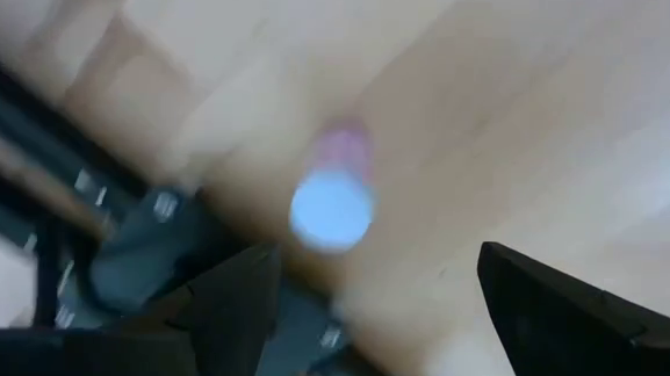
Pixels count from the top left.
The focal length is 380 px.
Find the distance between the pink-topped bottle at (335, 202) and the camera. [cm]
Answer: 12.3 centimeters.
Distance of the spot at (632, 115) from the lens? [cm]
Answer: 15.9 centimeters.
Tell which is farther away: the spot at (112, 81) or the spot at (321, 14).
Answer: The spot at (112, 81).
